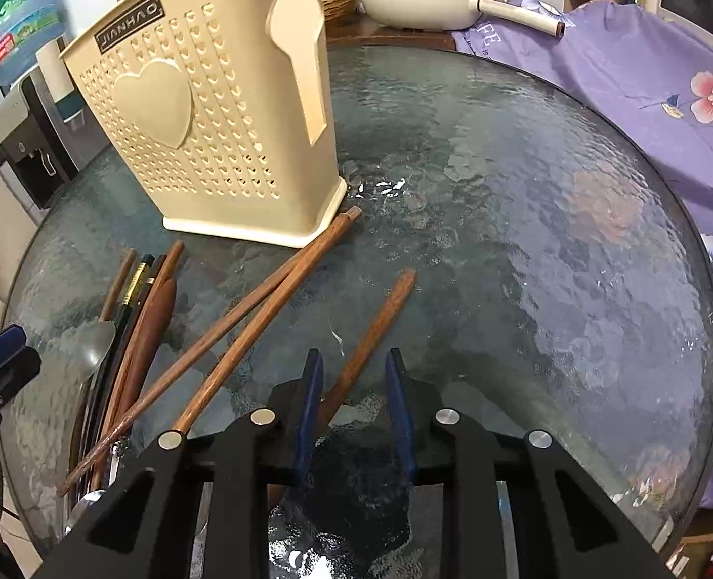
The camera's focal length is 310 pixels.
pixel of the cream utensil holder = (211, 118)
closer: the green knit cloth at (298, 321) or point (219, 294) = not in frame
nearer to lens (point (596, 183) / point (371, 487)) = point (371, 487)
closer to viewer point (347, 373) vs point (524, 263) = point (347, 373)
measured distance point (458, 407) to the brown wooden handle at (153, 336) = 0.155 m
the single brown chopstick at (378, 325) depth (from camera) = 0.139 m
